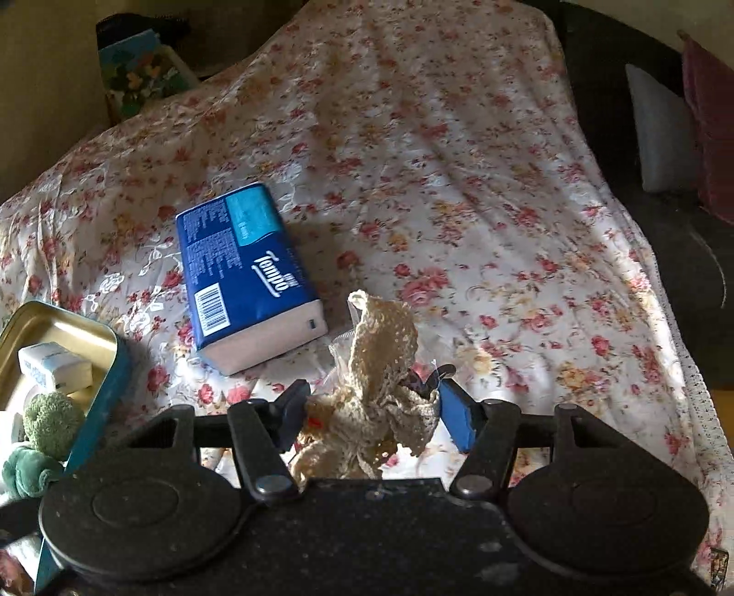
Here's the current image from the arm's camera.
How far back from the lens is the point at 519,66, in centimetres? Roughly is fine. Depth: 59 cm.
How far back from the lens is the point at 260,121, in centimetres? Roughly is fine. Depth: 49 cm.
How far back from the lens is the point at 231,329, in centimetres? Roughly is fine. Depth: 21 cm.
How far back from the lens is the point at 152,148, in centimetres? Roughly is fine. Depth: 37 cm.
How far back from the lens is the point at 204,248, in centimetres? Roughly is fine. Depth: 25 cm.
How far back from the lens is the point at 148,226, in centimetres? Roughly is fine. Depth: 34 cm.
